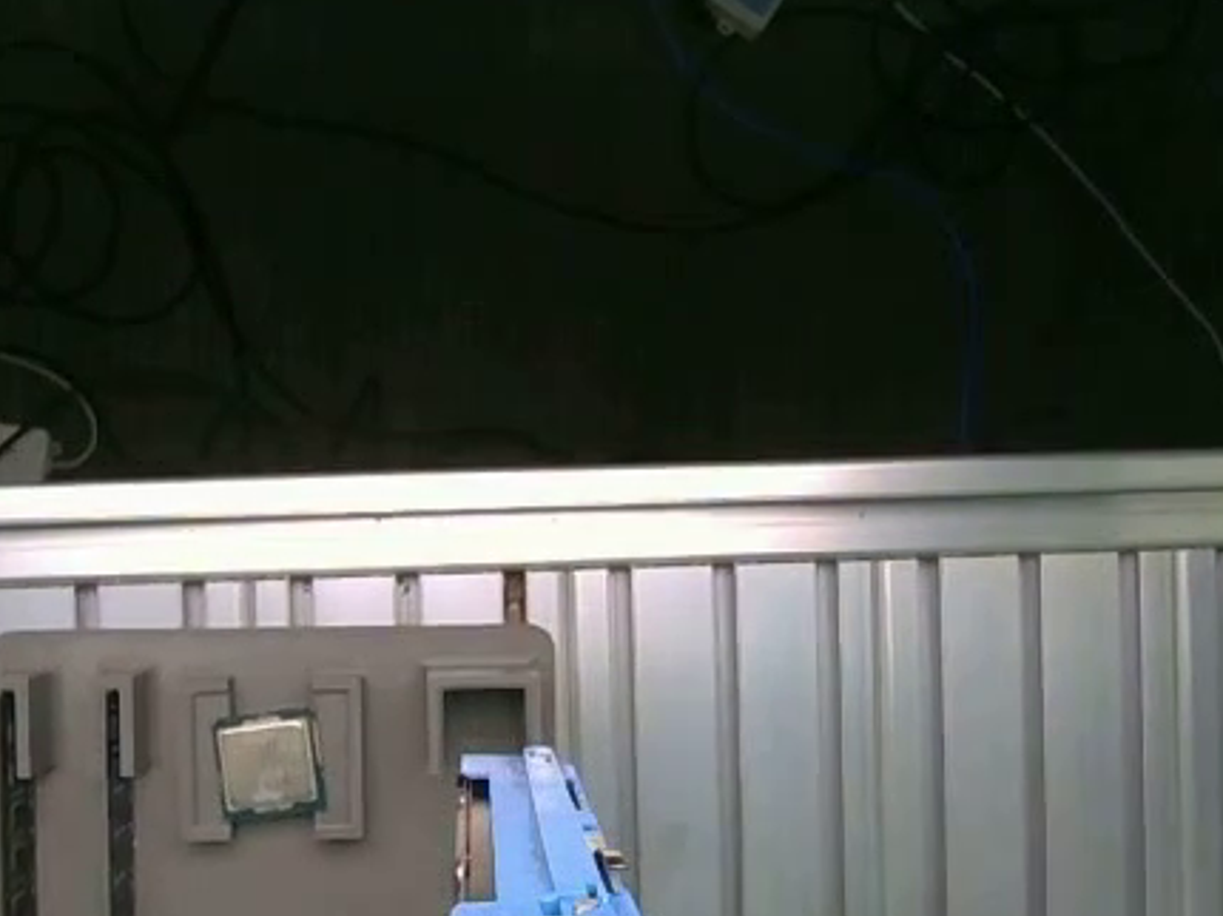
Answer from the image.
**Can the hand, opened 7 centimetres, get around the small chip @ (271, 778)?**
Yep.

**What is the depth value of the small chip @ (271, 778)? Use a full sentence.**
The small chip @ (271, 778) sits 16 inches from the camera.

